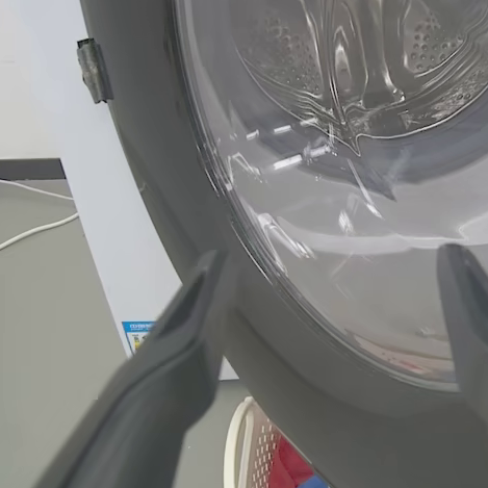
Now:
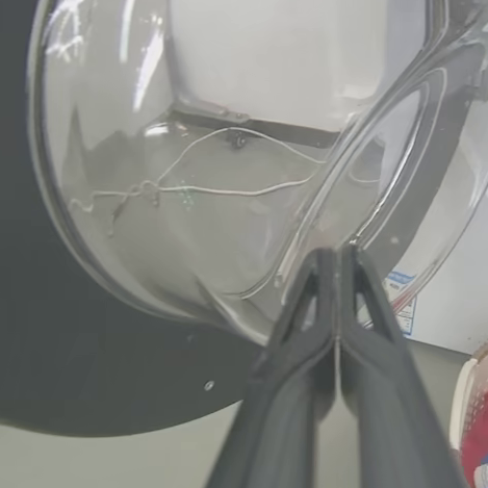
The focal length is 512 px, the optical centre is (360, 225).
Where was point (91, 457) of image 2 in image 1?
out of view
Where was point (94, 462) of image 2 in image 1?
out of view
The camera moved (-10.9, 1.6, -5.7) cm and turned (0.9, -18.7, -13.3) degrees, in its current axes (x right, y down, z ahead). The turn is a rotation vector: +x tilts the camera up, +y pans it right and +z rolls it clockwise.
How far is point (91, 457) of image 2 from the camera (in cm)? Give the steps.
In image 1: out of view, so can't triangulate
Depth ~ 62.2 cm
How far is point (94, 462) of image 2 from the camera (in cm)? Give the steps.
In image 1: out of view, so can't triangulate
Depth ~ 61.7 cm
